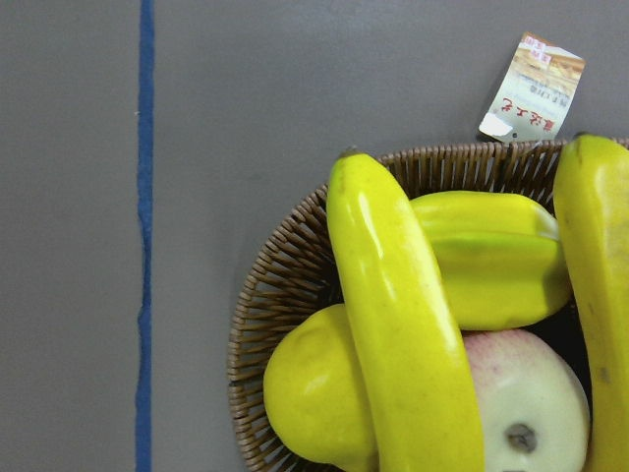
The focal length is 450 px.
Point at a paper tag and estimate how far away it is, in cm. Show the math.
Pixel: (529, 107)
Edges: (503, 81), (567, 111)
Size in the image = √((567 - 503)² + (111 - 81)²) = 71 px
True size ≈ 4.2 cm
Depth = focal length · true size / size in the image = 450 · 4.2 / 71 = 26.6 cm
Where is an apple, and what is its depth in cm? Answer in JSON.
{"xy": [529, 392], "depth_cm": 19.3}
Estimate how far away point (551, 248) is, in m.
0.21
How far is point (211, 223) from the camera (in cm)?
28.4
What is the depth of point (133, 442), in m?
0.28
